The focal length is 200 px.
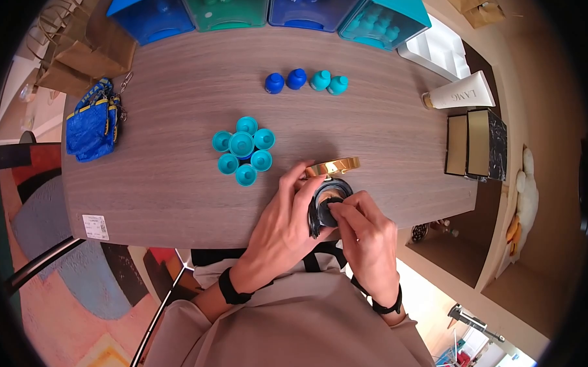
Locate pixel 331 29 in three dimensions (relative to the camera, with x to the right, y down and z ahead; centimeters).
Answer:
(6.5, -26.0, 25.8)

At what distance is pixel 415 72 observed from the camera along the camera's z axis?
11.96 inches

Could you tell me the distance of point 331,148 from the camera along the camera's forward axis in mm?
295

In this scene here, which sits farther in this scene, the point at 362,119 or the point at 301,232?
the point at 362,119

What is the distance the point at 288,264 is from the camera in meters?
0.256

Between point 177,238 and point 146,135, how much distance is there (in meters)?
0.173

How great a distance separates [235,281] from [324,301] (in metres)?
0.200

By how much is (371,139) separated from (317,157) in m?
0.099

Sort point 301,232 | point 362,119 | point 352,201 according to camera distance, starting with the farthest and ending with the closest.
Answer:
1. point 362,119
2. point 352,201
3. point 301,232

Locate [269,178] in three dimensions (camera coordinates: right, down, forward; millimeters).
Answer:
(-35, -8, 285)

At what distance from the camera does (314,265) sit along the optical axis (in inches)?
15.57

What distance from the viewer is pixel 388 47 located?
0.917ft

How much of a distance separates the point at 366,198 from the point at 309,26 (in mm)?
290

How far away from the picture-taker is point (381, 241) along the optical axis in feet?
0.695

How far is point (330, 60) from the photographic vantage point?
274 mm

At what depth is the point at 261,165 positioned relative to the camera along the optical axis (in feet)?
0.816

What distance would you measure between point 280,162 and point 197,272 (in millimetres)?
288

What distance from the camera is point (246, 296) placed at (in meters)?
0.266

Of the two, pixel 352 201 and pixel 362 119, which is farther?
pixel 362 119

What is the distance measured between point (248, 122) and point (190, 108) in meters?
0.105

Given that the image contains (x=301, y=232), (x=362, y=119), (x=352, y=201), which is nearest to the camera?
(x=301, y=232)

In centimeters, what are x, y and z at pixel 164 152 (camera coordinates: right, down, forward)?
(-19.5, -4.7, 25.3)
